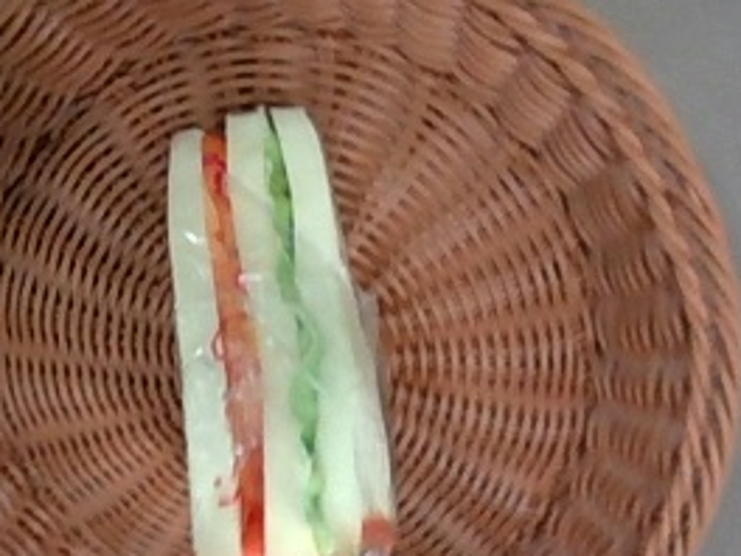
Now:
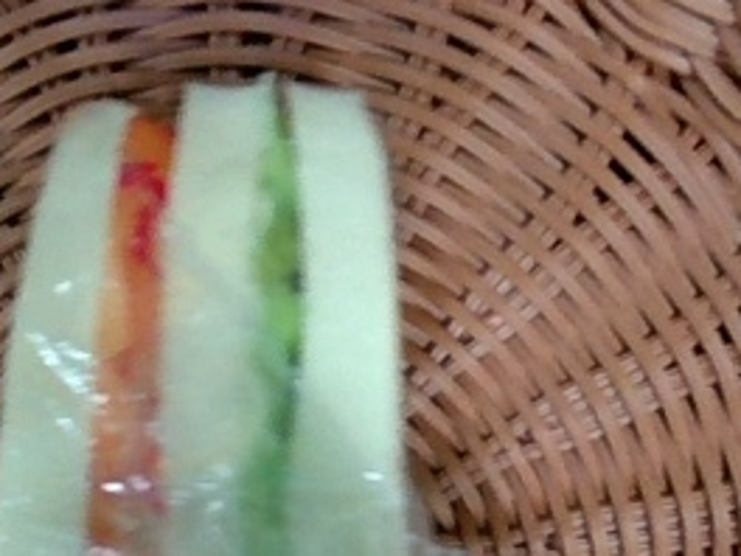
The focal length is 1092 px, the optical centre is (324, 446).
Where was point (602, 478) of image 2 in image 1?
[446, 274]
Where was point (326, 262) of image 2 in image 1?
[298, 183]
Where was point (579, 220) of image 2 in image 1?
[412, 150]
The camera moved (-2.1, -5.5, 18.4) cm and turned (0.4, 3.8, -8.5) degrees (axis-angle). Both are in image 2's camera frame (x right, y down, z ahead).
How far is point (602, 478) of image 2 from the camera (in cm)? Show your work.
Same point in image 1: (446, 274)
Lens distortion: small
Without the rotation = (446, 274) rotated by (-0.4, -3.8, 8.5) degrees = (397, 297)
Shift in x = 397 − 602 = -205 px
Pixels from centre = 397 − 324 = 73 px
Depth = (focal length × move right − pixels from centre × move ahead) ÷ shift = (1092 × (-2.1) − 73 × 18.4) ÷ (-205) = (-2293.2 − 1343.2) ÷ (-205) = -3636.4 ÷ (-205) = 17.7 cm
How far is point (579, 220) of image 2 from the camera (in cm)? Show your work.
Same point in image 1: (412, 150)
Lens distortion: small
Without the rotation = (412, 150) rotated by (-0.4, -3.8, 8.5) degrees = (381, 170)
Shift in x = 381 − 579 = -198 px
Pixels from centre = 381 − 324 = 57 px
Depth = (focal length × move right − pixels from centre × move ahead) ÷ shift = (1092 × (-2.1) − 57 × 18.4) ÷ (-198) = (-2293.2 − 1048.8) ÷ (-198) = -3342 ÷ (-198) = 16.9 cm
